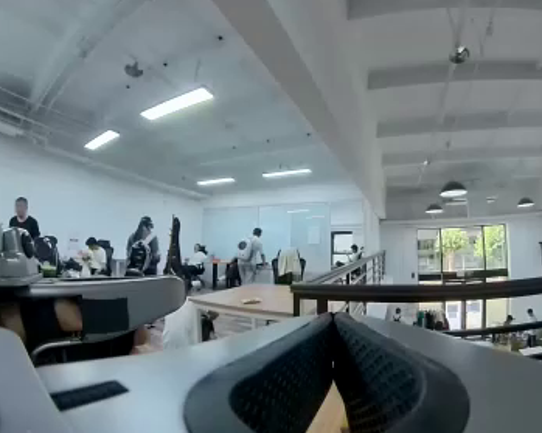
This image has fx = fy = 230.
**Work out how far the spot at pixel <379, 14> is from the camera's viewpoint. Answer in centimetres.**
172.6 centimetres

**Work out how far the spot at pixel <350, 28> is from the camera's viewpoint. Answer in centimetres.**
211.6 centimetres

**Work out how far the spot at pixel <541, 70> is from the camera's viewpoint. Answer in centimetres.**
157.8 centimetres

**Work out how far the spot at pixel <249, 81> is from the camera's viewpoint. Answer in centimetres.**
345.4 centimetres

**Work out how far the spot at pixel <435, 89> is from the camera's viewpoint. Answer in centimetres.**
282.2 centimetres

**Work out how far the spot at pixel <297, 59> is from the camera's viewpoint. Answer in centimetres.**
111.5 centimetres

